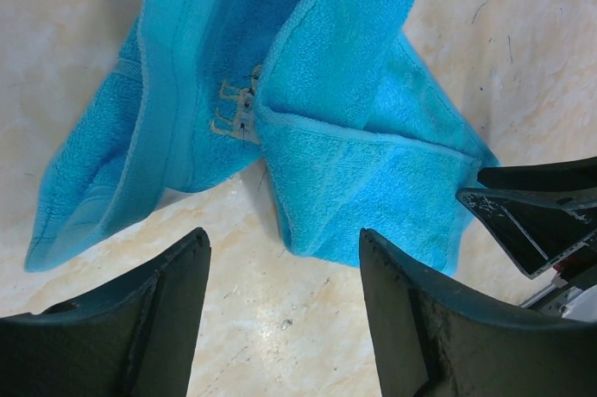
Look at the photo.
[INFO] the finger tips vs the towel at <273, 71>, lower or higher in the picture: Lower
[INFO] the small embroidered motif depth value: 18 centimetres
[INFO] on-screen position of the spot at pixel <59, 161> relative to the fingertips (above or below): Above
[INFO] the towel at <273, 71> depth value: 16 centimetres
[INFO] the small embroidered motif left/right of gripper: Left
